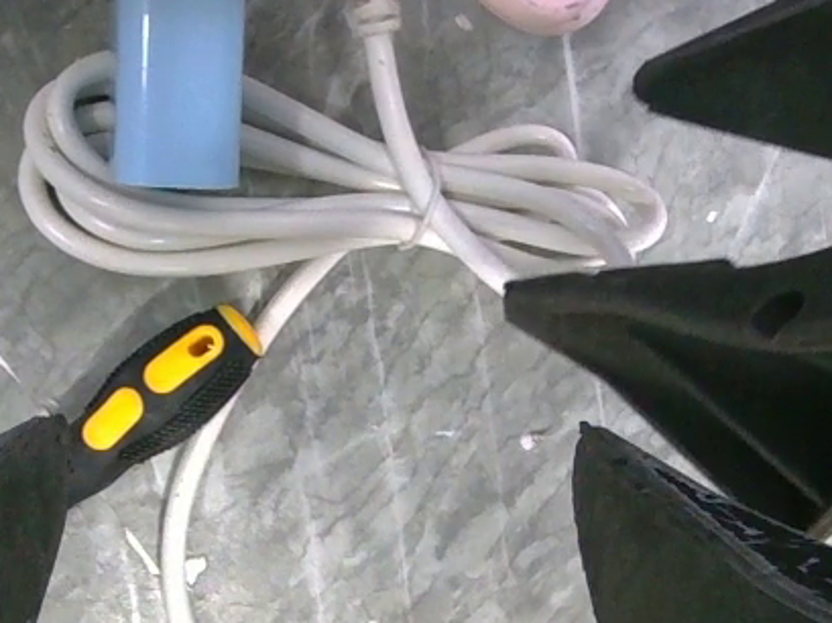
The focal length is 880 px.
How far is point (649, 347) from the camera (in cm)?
17.2
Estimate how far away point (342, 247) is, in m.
0.23
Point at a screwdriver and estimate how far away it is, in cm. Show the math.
Pixel: (167, 389)
Edges: (128, 357), (193, 433)
Span in the image = sqrt((193 - 128)^2 + (433 - 357)^2) = 100 px
Actual span: about 2.5 cm
Distance = focal length * actual span / span in the image = 880 * 2.5 / 100 = 22.0 cm
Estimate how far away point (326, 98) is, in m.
0.25
